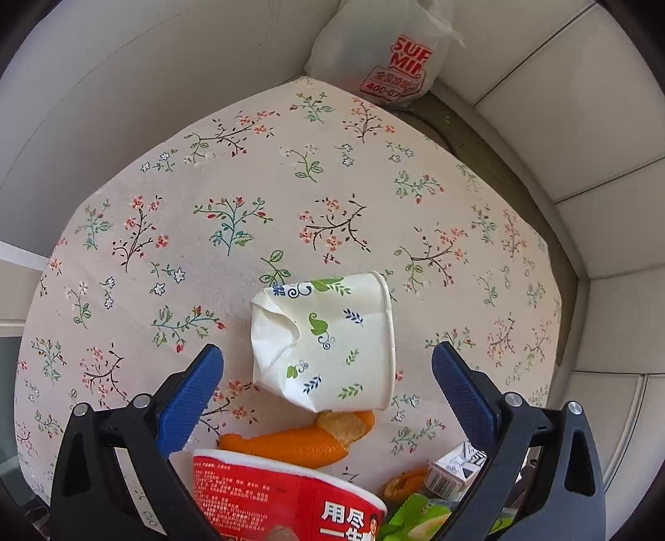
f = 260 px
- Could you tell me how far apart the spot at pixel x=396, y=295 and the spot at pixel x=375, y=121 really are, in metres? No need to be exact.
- It comes to 0.17 m.
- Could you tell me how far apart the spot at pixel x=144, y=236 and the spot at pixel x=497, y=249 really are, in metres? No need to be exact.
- It comes to 0.33 m.
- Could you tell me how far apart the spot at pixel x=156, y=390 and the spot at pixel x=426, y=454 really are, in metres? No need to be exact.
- It comes to 0.23 m.
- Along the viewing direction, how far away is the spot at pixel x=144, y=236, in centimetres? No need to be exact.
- About 16 cm from the camera.
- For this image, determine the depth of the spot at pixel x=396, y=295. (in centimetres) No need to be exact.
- It's about 19 cm away.
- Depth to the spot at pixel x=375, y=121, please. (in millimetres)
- The spot at pixel x=375, y=121 sits about 215 mm away.
